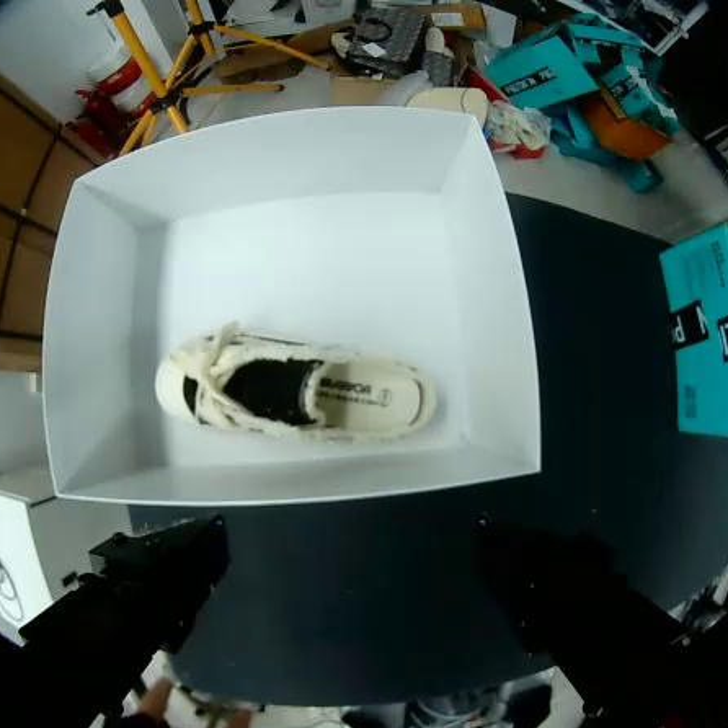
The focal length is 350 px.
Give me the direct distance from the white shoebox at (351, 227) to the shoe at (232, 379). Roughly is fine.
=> 20 centimeters.
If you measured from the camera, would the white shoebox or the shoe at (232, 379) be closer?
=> The shoe.
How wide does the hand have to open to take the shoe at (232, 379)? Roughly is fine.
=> 7 centimeters.
